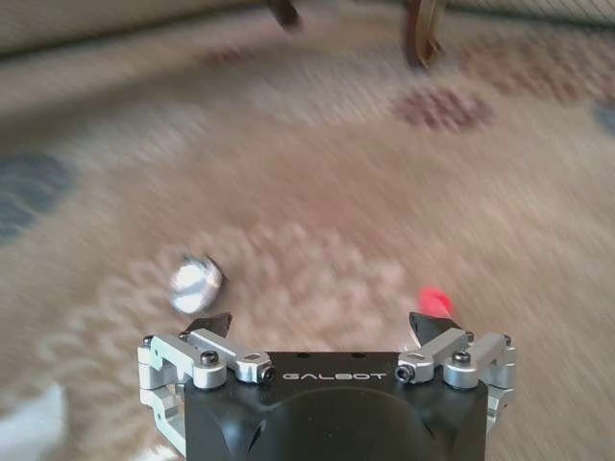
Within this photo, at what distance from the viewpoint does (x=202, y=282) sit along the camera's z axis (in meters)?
0.430

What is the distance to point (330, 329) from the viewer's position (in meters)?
0.403

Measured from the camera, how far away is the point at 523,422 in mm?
319

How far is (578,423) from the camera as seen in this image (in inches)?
12.42

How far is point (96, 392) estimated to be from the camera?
36.9cm

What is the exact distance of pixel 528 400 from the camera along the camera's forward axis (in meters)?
0.331

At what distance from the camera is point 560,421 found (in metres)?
0.317

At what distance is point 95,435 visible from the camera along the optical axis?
336mm

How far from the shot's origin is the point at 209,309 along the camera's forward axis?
1.415 feet
